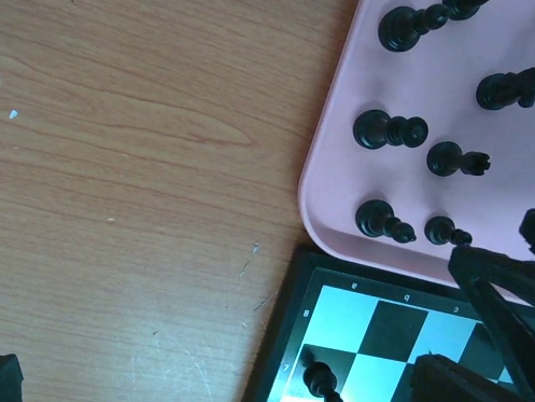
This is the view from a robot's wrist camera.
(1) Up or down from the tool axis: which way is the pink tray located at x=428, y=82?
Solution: Up.
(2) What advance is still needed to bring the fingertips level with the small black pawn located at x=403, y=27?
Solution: 13.5 cm.
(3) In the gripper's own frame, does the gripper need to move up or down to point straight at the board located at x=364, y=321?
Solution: Down.
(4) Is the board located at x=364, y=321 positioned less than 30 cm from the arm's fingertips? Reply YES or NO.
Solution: YES.
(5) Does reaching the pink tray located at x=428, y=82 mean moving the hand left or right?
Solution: Right.
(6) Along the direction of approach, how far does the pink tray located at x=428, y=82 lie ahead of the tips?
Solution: 14.6 cm.
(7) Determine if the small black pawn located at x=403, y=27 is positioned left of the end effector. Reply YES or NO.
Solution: NO.
